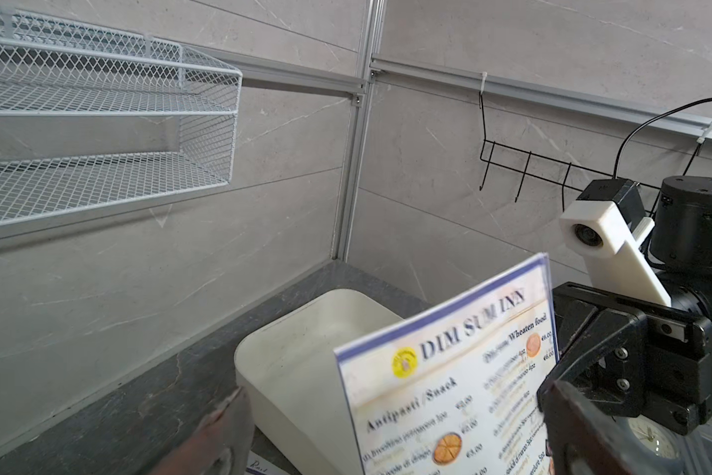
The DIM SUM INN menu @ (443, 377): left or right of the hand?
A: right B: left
A
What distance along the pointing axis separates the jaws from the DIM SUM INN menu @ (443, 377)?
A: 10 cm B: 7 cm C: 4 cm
B
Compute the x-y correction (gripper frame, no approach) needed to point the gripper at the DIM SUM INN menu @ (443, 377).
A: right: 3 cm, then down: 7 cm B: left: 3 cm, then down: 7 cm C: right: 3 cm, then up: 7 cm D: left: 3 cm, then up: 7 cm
A
